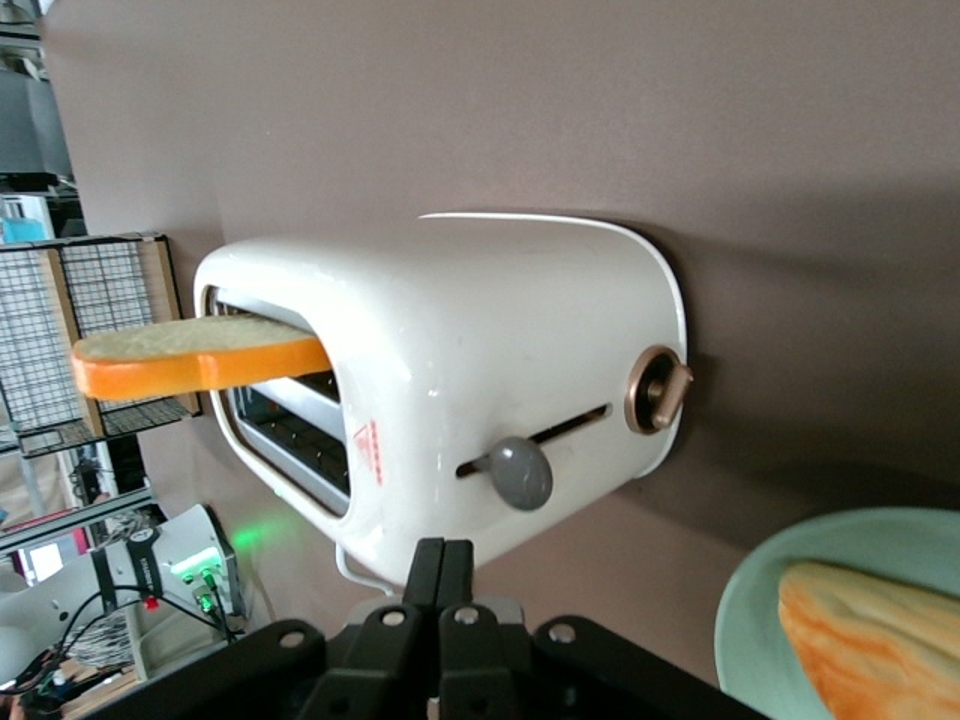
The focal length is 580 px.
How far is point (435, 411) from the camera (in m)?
0.181
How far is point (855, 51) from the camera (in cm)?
20.5
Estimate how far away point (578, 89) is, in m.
0.293
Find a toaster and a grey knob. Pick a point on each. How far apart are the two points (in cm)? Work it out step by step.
Toaster: at (507, 381), depth ≈ 19.2 cm
Grey knob: at (518, 465), depth ≈ 17.6 cm
Offset across the image ≈ 2.5 cm
Depth offset = 19.2 - 17.6 = 1.6 cm
Total distance = √(offset across the image² + depth offset²) = √(2.5² + 1.6²) = 3.0 cm
